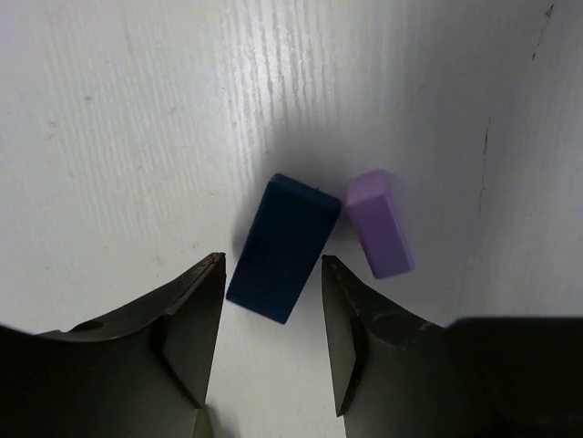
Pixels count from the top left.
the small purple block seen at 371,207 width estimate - 1.4 cm
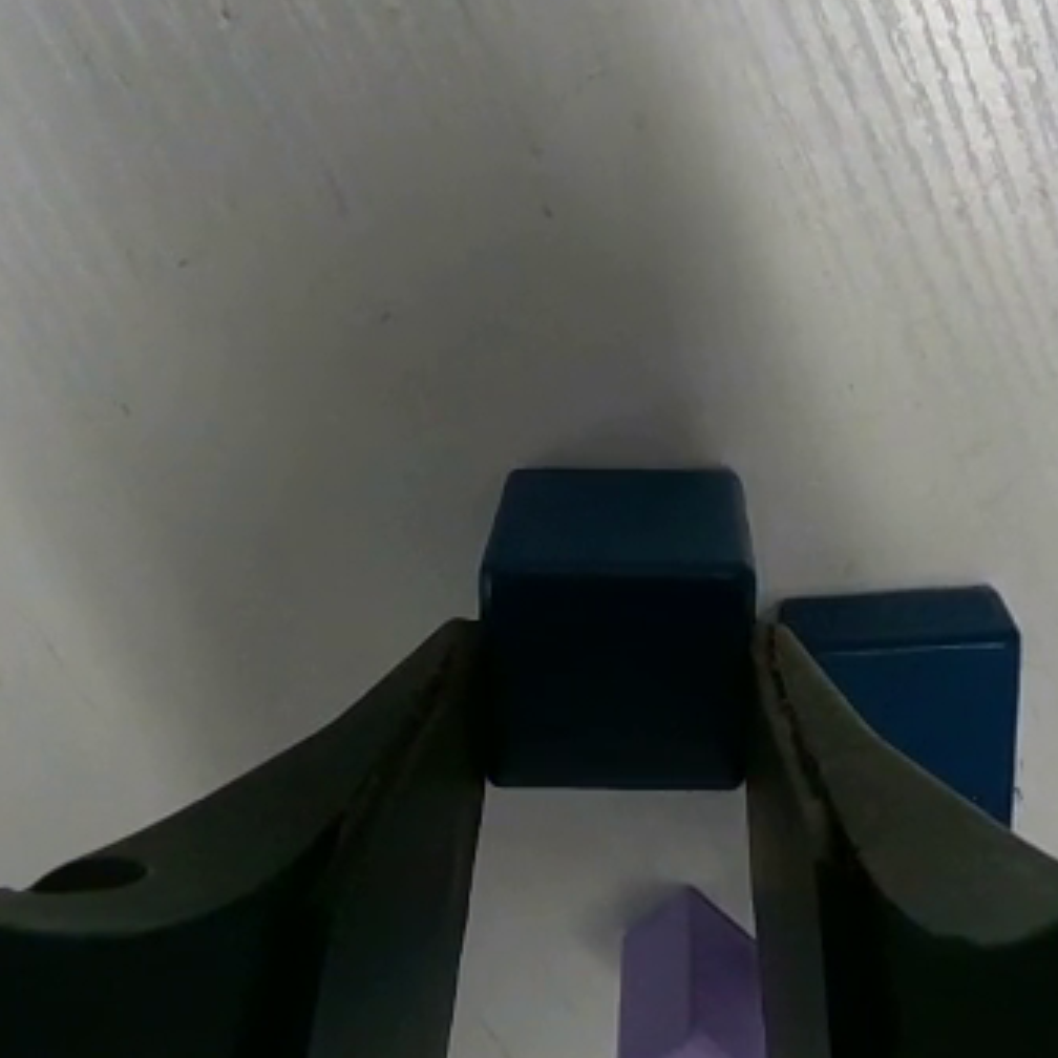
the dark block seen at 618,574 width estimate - 2.9 cm
